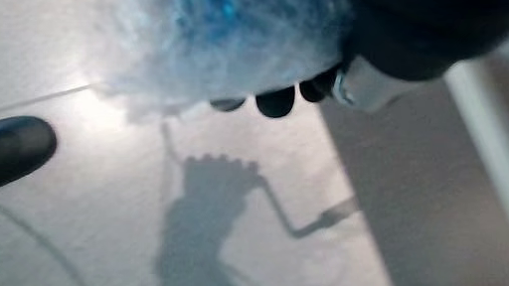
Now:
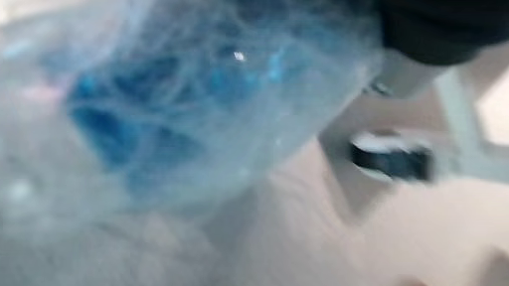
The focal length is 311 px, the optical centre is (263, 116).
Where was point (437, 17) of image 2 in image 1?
on the gripper
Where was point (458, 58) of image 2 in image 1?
on the gripper
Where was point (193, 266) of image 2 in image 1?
out of view
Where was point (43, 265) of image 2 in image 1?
out of view
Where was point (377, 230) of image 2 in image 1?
out of view
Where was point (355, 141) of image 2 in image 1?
out of view
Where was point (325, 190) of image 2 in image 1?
out of view
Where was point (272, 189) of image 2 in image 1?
out of view
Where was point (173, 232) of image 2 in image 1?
out of view
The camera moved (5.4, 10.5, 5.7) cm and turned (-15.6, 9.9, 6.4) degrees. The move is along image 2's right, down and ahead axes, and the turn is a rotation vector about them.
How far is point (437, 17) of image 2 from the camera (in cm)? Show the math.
Same point in image 1: it moves with the camera, so can't triangulate
Depth ≈ 7.8 cm
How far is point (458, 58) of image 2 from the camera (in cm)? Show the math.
Same point in image 1: it moves with the camera, so can't triangulate
Depth ≈ 9.3 cm
